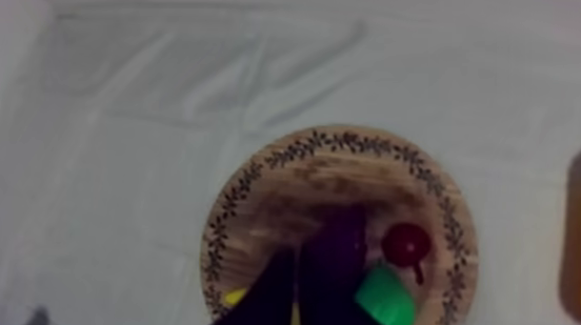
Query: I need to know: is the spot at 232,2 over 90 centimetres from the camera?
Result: no
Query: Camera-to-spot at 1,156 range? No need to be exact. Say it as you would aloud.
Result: fifty-nine centimetres
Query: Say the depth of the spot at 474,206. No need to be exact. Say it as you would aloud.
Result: forty-two centimetres
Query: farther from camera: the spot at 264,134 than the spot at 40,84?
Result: no
